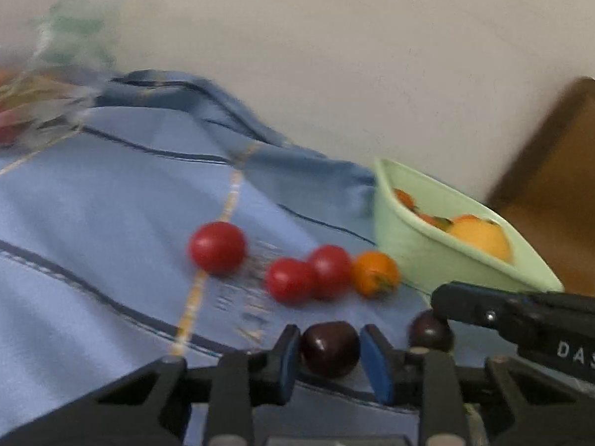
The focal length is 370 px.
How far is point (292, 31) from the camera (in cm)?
30.9
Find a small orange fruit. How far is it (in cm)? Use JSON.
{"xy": [375, 273], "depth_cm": 21.9}
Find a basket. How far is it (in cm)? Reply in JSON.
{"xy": [430, 257], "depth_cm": 25.2}
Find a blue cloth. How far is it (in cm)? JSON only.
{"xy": [60, 278], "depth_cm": 13.3}
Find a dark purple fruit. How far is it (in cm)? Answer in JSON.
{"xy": [331, 347], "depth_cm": 14.7}
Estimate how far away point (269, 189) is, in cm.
30.2
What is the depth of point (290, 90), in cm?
34.7
